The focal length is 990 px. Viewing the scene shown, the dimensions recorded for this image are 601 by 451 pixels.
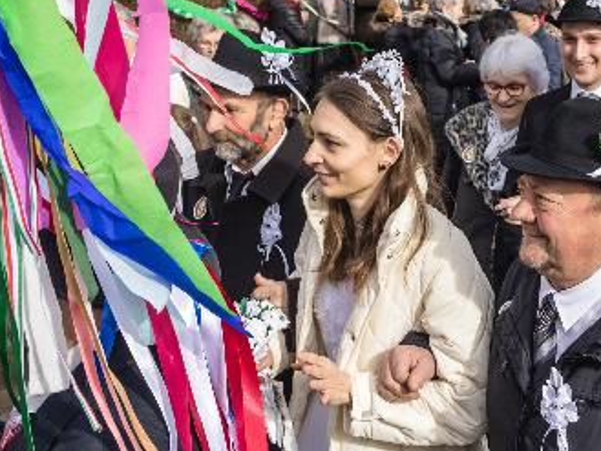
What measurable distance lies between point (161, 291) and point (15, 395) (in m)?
0.35

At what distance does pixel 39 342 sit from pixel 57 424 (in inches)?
6.5

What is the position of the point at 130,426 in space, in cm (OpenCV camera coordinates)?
(-29, 35, 184)

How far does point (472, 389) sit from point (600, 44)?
6.62 feet

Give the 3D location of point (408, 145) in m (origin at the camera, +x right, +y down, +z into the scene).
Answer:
(0.30, -0.23, 2.78)

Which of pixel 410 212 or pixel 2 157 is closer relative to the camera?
pixel 2 157

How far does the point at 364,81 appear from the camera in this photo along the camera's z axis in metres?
2.77

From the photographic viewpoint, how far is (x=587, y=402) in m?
2.03

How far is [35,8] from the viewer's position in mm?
1564

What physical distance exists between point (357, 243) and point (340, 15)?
7.60 meters

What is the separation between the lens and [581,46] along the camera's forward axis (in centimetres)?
397

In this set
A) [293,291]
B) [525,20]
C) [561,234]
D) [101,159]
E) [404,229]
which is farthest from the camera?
[525,20]

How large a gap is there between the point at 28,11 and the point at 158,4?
0.32 m

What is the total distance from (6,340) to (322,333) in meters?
1.20

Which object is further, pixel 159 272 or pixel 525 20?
pixel 525 20

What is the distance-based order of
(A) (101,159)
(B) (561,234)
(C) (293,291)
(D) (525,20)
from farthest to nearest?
(D) (525,20), (C) (293,291), (B) (561,234), (A) (101,159)

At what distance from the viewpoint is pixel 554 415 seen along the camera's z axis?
2.06 meters

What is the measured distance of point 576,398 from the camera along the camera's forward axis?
80.7 inches

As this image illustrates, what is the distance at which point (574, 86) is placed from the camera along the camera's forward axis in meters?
4.04

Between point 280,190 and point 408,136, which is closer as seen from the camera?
point 408,136

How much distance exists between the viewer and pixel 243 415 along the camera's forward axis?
2050 mm

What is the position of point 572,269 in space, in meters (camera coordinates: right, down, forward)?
(0.60, 0.10, 2.13)

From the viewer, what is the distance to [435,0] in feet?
27.1
